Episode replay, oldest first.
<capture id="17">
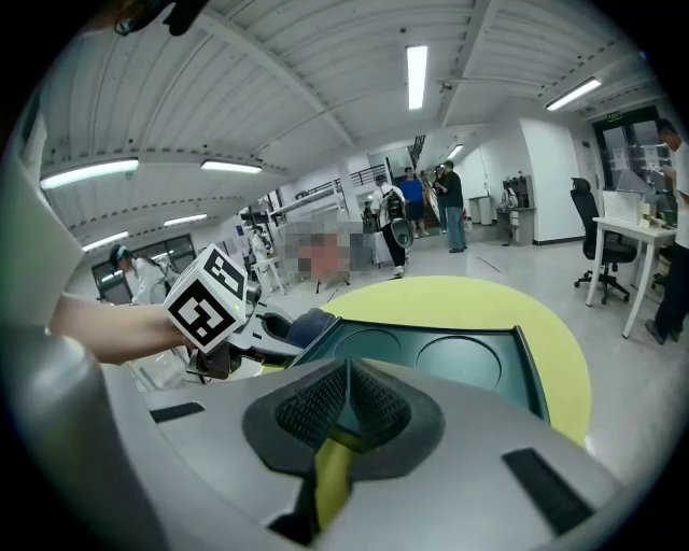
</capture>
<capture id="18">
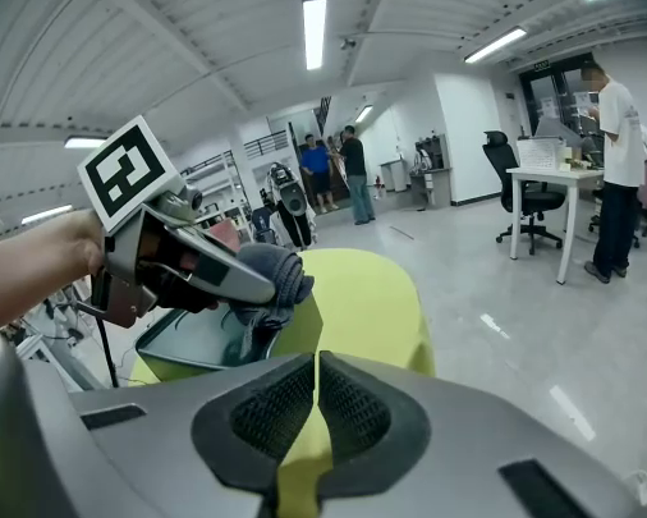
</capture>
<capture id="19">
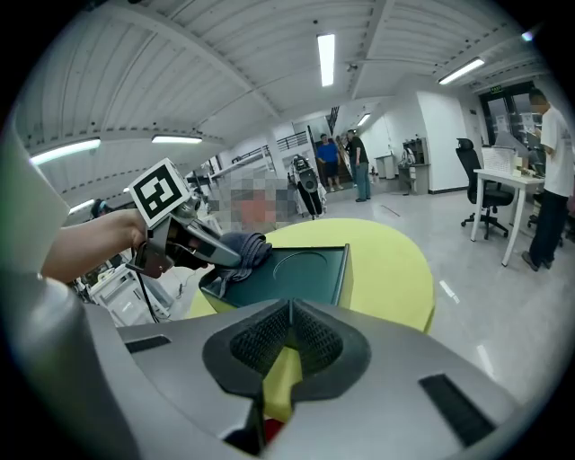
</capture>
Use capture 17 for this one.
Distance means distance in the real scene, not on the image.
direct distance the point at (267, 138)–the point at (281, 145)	0.41 m
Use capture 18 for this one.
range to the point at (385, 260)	0.45 m
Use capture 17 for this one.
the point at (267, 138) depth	2.20 m
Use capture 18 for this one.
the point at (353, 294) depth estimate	0.35 m
